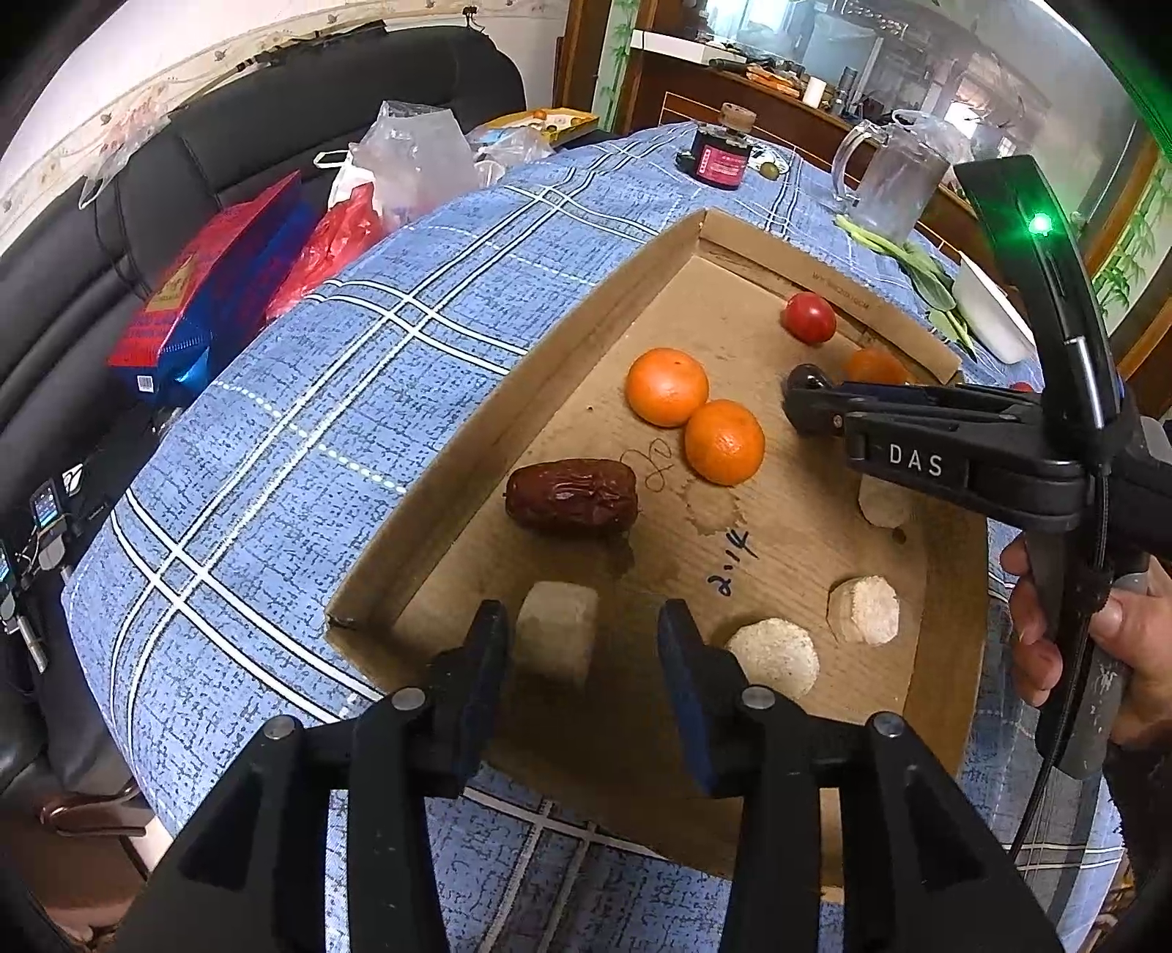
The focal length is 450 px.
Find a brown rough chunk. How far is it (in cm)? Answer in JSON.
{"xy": [563, 498], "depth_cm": 14.3}
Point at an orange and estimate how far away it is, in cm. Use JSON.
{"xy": [722, 435], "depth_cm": 15.6}
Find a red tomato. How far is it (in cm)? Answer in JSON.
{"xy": [807, 316], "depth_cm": 22.1}
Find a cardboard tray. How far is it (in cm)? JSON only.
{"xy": [705, 289], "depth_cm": 24.6}
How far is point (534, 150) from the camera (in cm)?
73.8
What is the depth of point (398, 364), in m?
0.18
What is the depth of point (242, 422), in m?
0.15
